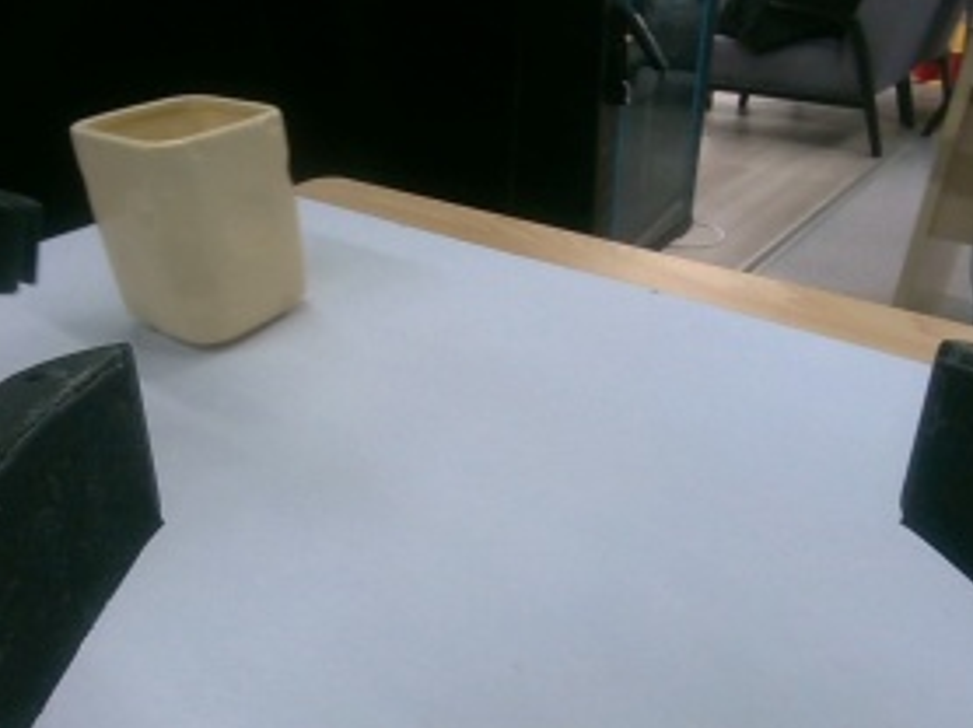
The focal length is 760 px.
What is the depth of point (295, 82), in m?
1.16
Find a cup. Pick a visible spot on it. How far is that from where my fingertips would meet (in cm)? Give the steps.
Where the fingertips would meet: at (535, 432), depth: about 11.2 cm
Cup: at (183, 155), depth: about 34.6 cm
Forward = object depth - fingertip depth = 34.6 - 11.2 = 23.4 cm
Right of the fingertips: about -14.2 cm
Down from the fingertips: about -11.3 cm
Total distance = sqrt(forward^2 + right^2 + down^2) = sqrt(23.4^2 + (-14.2)^2 + (-11.3)^2) = 29.6 cm
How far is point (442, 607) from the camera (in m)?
0.25
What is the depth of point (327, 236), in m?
0.54
